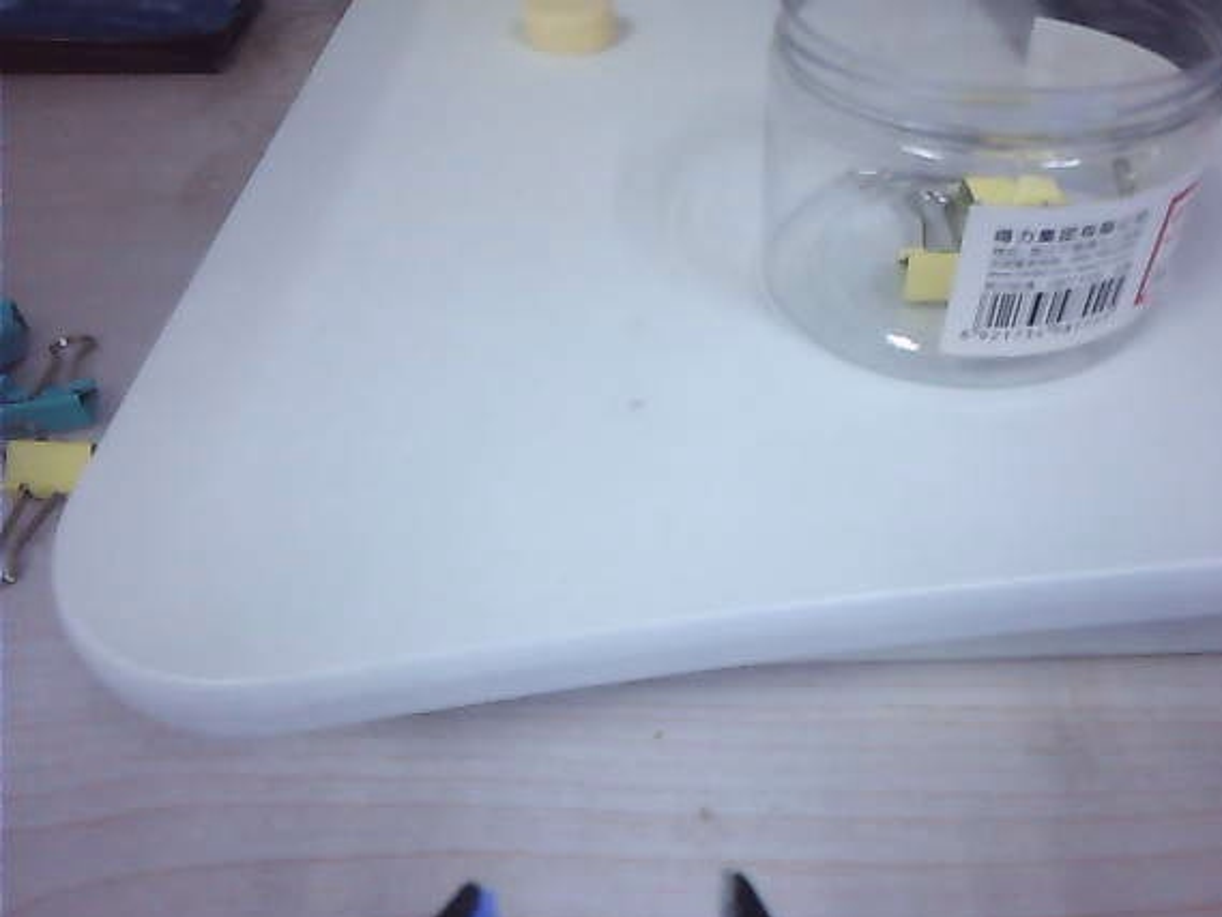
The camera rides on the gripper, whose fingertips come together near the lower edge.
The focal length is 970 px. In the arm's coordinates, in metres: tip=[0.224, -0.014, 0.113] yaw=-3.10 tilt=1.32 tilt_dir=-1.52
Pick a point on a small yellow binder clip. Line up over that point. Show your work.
Small yellow binder clip: at (46, 471)
Going straight down, the gripper lands: below the picture
Error right in the picture: about -0.185 m
Error up in the picture: about 0.168 m
Picture right, in the arm's axes = (cos(yaw), sin(yaw)) = (cos(-3.10), sin(-3.10)) = (-0.999, -0.042)
Picture up, in the arm's axes = (-sin(yaw), cos(yaw)) = (0.042, -0.999)
Move = error right * picture right + error up * picture up = -0.185 * (-0.999, -0.042) + 0.168 * (0.042, -0.999) = (0.192, -0.160) m
Target = tip + move = (0.224, -0.014) + (0.192, -0.160) = (0.416, -0.174) m
Length of the move = sqrt(0.192^2 + (-0.160)^2) = 0.250 m
Lined up before moving (within 0.02 m)? 0.250 >= 0.02, so no
